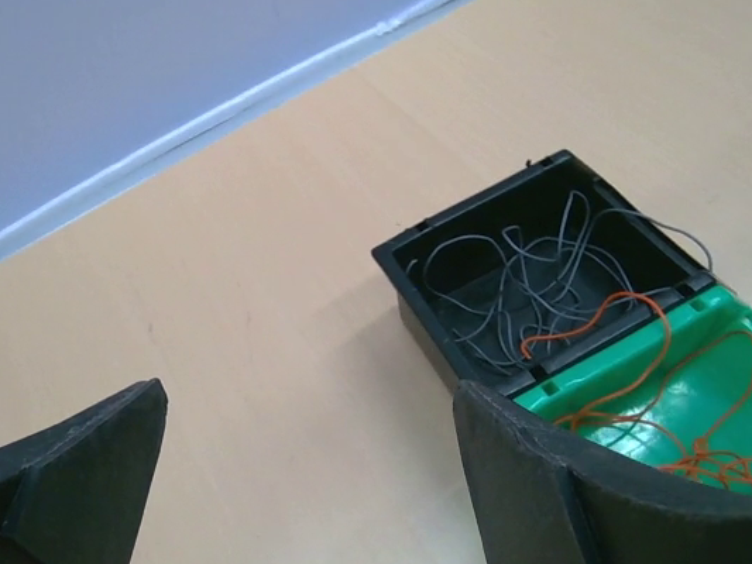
In this picture, the black tray near (529,199) is left of the gripper or right?
A: right B: left
-> A
Give me the side offset to the green tray near (711,382), measured from the fingertips.
A: 9 inches to the right B: 9 inches to the left
-> A
Is the gripper going to be short of the green tray near (711,382) even after moving 6 inches in the direction it points?
A: No B: Yes
-> A
10 inches forward along the gripper axis — would that still leave it short of the black tray near (529,199)?
A: No B: Yes
-> A
